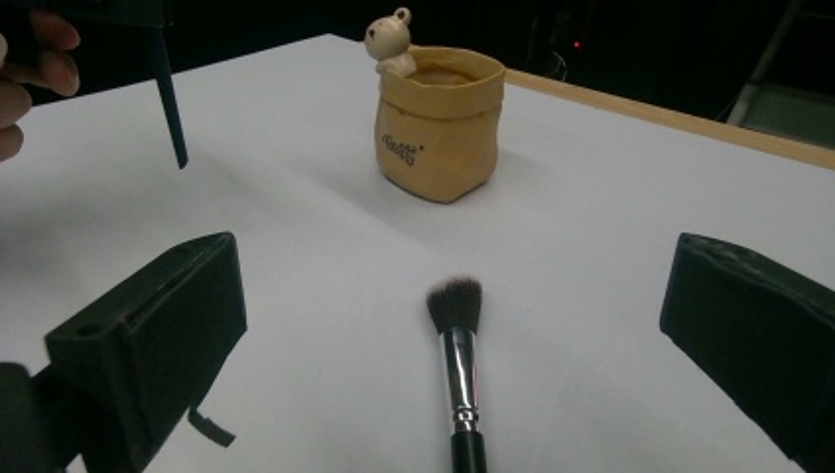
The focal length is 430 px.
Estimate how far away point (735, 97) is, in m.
1.334
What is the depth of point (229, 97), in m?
0.423
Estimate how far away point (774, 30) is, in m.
1.208
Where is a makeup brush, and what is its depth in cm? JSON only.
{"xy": [453, 300], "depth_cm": 19.4}
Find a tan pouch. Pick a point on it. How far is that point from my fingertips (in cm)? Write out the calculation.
Where the fingertips would meet: at (450, 269), depth ~ 11.2 cm
Tan pouch: at (440, 107), depth ~ 23.7 cm
Ahead = object depth - fingertip depth = 23.7 - 11.2 = 12.5 cm
Right of the fingertips ~ 0.5 cm
Down from the fingertips ~ -8.1 cm
Straight-line distance = sqrt(ahead**2 + right**2 + down**2) = sqrt(12.5**2 + 0.5**2 + (-8.1)**2) = 14.9 cm
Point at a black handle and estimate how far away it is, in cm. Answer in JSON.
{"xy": [467, 440], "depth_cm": 14.8}
